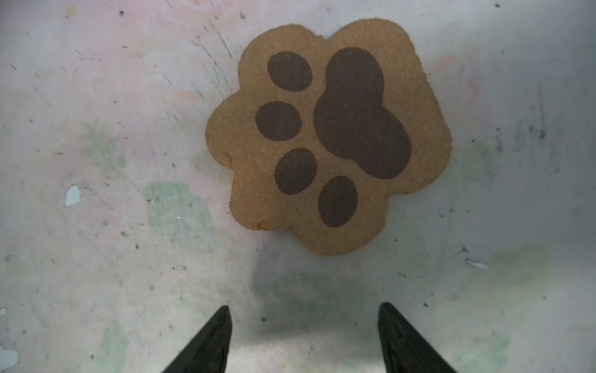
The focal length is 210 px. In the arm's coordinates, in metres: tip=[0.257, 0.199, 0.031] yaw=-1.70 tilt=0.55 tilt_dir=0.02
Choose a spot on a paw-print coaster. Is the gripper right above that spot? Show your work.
Paw-print coaster: at (328, 135)
Where the gripper would land: (304, 295)
Gap right in the image ≈ 0.014 m
Gap up in the image ≈ 0.081 m
Image right, in the arm's axes = (cos(yaw), sin(yaw)) = (cos(-1.70), sin(-1.70)) = (-0.129, -0.992)
Image up, in the arm's axes = (-sin(yaw), cos(yaw)) = (0.992, -0.129)
Move = gap right × image right + gap up × image up = 0.014 × (-0.129, -0.992) + 0.081 × (0.992, -0.129) = (0.079, -0.024) m
New position = tip + move = (0.257, 0.199) + (0.079, -0.024) = (0.336, 0.175) m
Distance to move = √(0.079² + (-0.024)²) = 0.083 m
Lined up (within 0.02 m)? 0.083 ≥ 0.02, so no
